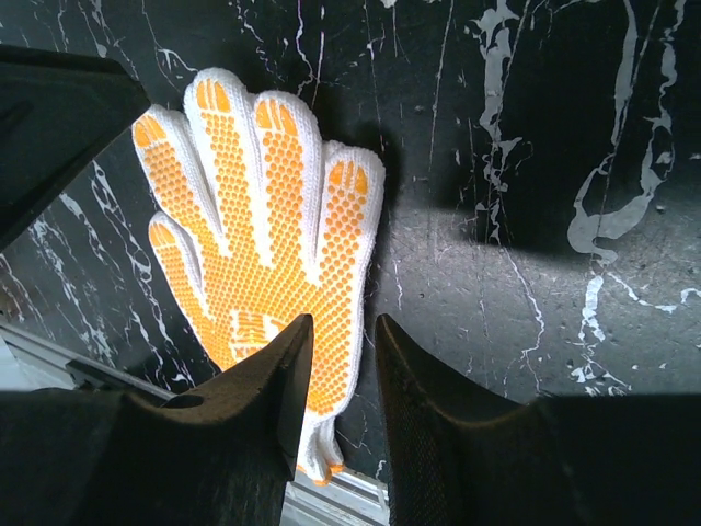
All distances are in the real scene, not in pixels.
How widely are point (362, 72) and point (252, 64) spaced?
0.174ft

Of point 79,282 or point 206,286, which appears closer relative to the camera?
point 206,286

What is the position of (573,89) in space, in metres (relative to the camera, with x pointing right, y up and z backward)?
(0.065, 0.052, -0.124)

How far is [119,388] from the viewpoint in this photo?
0.431 m

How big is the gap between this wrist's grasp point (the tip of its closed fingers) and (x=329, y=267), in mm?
42

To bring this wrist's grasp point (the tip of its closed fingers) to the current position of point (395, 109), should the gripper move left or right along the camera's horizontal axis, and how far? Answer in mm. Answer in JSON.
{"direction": "right", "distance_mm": 19}

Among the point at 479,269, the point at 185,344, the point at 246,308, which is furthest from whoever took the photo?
the point at 185,344

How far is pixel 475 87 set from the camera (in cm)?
13.7

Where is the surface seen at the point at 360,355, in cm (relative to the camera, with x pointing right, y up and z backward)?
(0.5, -4.4, -21.6)

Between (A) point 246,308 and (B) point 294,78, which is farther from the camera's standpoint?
(A) point 246,308

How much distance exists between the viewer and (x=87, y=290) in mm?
380

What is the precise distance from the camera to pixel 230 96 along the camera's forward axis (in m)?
0.171

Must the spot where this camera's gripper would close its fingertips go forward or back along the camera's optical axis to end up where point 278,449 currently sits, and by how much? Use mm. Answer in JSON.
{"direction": "back", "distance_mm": 68}

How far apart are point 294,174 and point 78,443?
15.4 cm

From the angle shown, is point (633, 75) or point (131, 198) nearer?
point (633, 75)

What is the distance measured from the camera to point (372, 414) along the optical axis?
0.243 metres

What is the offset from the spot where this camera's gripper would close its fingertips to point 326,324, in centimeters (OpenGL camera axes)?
(-0.9, -0.8, -5.8)

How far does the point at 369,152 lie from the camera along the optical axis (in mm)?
157

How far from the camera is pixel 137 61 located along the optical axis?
8.42 inches

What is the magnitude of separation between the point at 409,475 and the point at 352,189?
114 mm

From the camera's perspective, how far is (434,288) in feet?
0.595

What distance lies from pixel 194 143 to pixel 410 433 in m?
0.185

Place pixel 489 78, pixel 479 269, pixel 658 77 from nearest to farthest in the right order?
pixel 658 77 → pixel 489 78 → pixel 479 269

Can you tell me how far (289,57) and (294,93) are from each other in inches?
0.53

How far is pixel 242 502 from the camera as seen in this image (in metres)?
0.061

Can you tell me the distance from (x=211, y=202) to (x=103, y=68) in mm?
74

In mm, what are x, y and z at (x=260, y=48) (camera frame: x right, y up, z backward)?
(-37, 89, -173)
